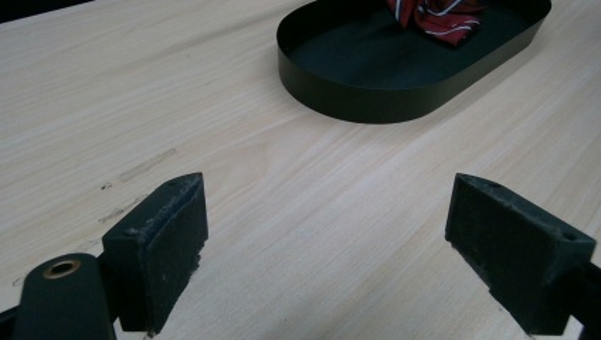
| depth of pixel <326, 44> | 29.6cm. |
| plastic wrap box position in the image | No plastic wrap box in view. |
| farther from lens, the tray at <369, 70> or pixel <580, 281> | The tray at <369, 70>. |
